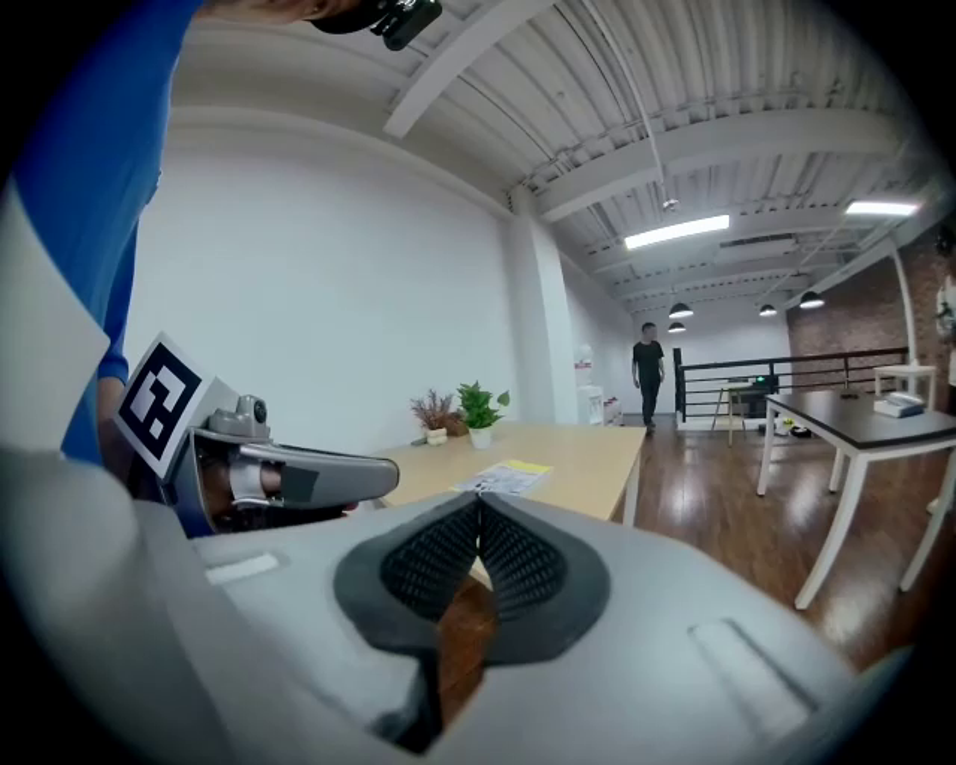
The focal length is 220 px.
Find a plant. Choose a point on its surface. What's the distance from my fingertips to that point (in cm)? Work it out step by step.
Where the fingertips would meet: pixel (467, 486), depth ≈ 10.7 cm
Plant: pixel (433, 410), depth ≈ 105.7 cm
Forward = object depth − fingertip depth = 105.7 − 10.7 = 95.0 cm
Right of the fingertips ≈ -22.2 cm
Down from the fingertips ≈ 8.8 cm
Total distance = √(forward² + right² + down²) = √(95.0² + (-22.2)² + 8.8²) = 98.0 cm
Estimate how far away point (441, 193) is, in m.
1.397
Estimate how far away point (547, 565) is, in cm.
6.1
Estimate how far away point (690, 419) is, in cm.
273.4
